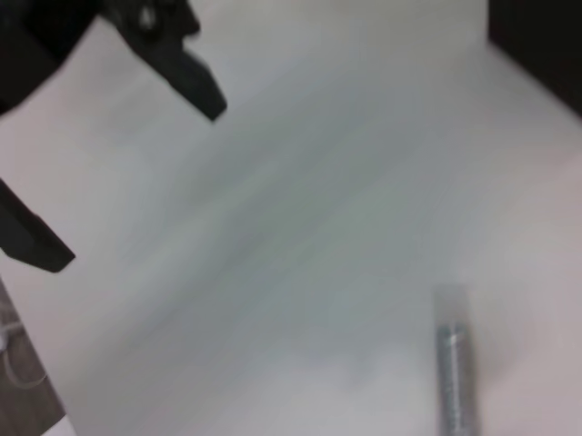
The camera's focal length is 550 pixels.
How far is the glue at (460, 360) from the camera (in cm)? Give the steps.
Actual size ≈ 1.6 cm
Edge pixels: (436, 362), (474, 360)
Size in the image = sqrt((474 - 436)^2 + (362 - 360)^2) = 38 px
Depth = focal length * actual size / size in the image = 550 * 1.6 / 38 = 23.2 cm
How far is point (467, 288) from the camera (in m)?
0.24
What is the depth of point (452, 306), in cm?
24.4
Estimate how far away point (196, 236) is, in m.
0.29
